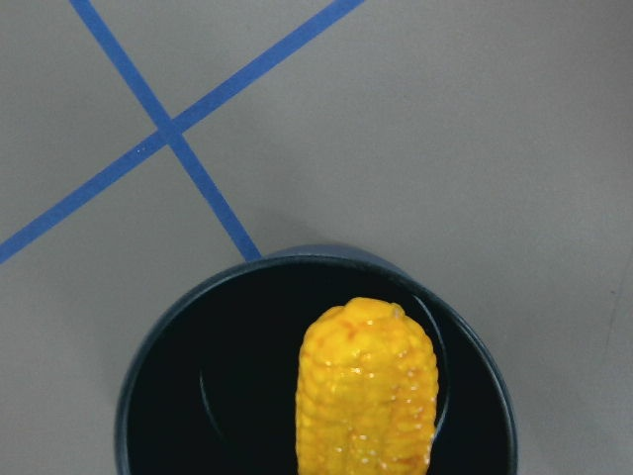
Checking: how far is the spot at pixel (321, 322) from my camera right now? No need to be exact. Answer in a sentence.
Answer:
The camera is separated from the spot at pixel (321, 322) by 170 mm.
what is distance of the spot at pixel (154, 87) to the camera
No need to be exact. Answer in a sentence.
Answer:
In this image, the depth of the spot at pixel (154, 87) is roughly 271 mm.
Measure the straight-line distance from the spot at pixel (154, 87) to the spot at pixel (121, 67). No need to be exact. Answer in a sentence.
Answer:
Measured in 3D, the distance from the spot at pixel (154, 87) to the spot at pixel (121, 67) is 23 mm.
how about the spot at pixel (512, 134), is it farther than 200 mm from the camera
Write 1 for yes and 0 for no.
Answer:
1
Is it more than 100 mm from the camera to the spot at pixel (85, 219)? Write 1 for yes and 0 for no.
Answer:
1
Guess how far the spot at pixel (270, 143) is from the lens. No need to be exact. Answer in a sentence.
Answer:
The image puts the spot at pixel (270, 143) at a depth of 268 mm.
For this image, determine the depth of the spot at pixel (317, 154). No need to be exact. Answer in a sentence.
Answer:
From the look of it, the spot at pixel (317, 154) is 267 mm from the camera.
